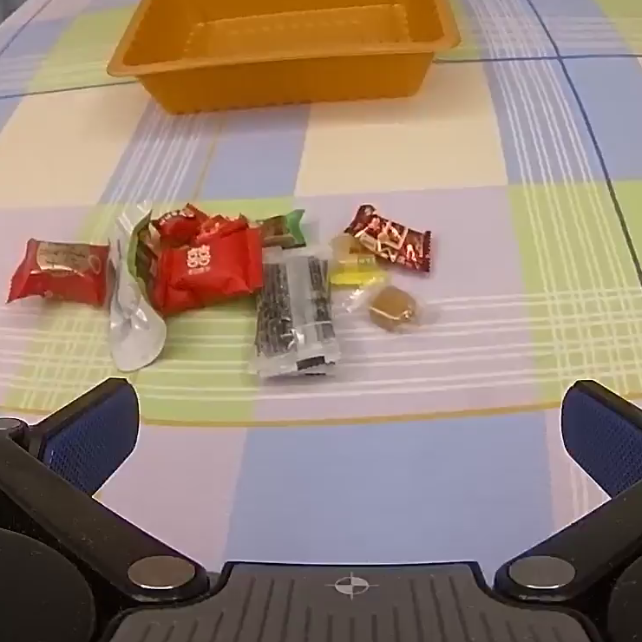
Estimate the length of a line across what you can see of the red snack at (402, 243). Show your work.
Actual size ≈ 5.1 cm
Endpoints: (352, 221), (431, 256)
Size in the image = √((431 − 352)² + (256 − 221)²) = 86 px
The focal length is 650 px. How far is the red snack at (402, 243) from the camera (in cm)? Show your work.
Distance from the camera = focal length × actual size ÷ size in the image = 650 × 5.1 ÷ 86 = 38.5 cm
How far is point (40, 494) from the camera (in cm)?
6.8
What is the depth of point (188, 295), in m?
0.367
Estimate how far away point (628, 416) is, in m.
0.102
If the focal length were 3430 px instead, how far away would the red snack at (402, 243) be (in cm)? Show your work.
Distance from the camera = focal length × actual size ÷ size in the image = 3430 × 5.1 ÷ 86 = 203.4 cm
